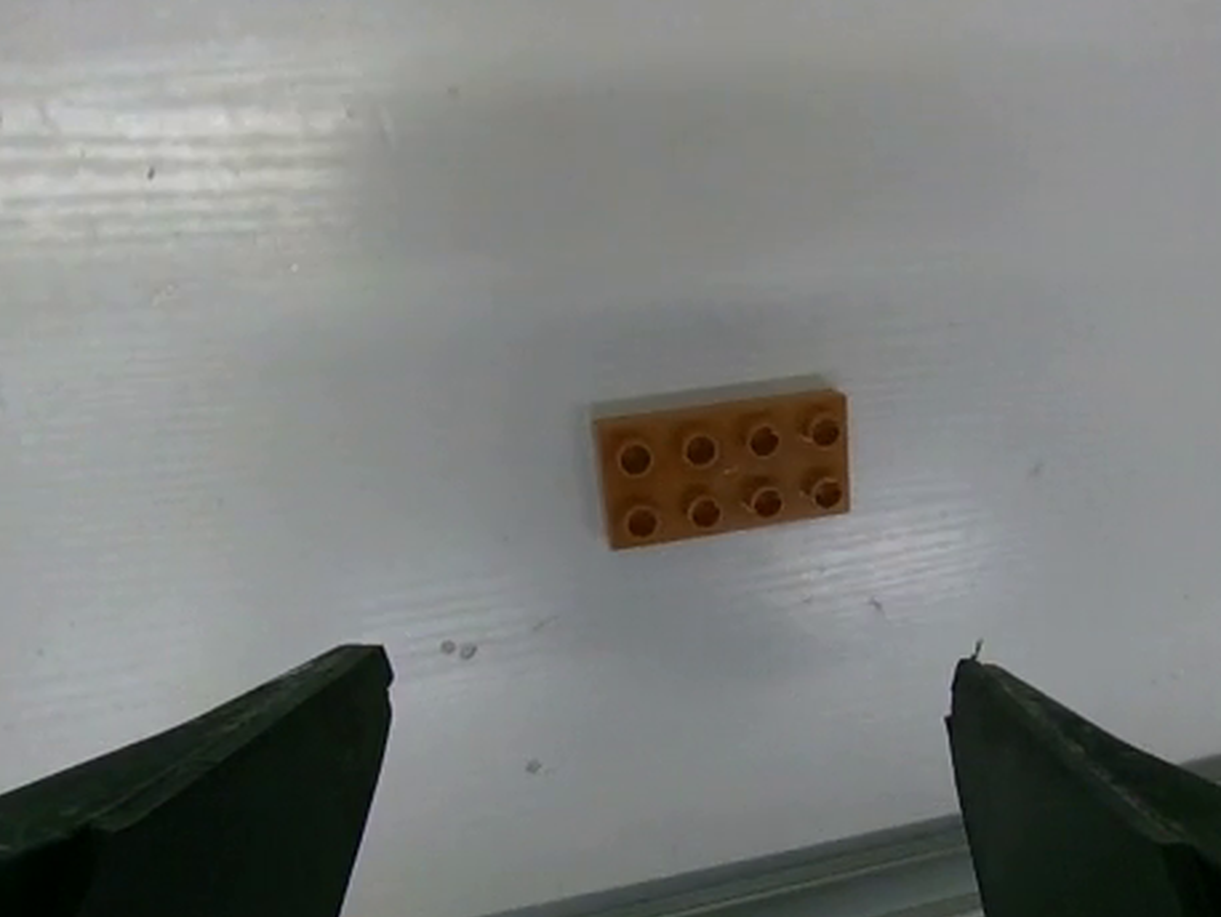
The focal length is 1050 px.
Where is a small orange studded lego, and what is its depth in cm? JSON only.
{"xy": [707, 470], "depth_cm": 25.9}
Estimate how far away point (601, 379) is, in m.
0.253
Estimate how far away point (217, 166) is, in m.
0.218
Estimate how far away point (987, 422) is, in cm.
28.4
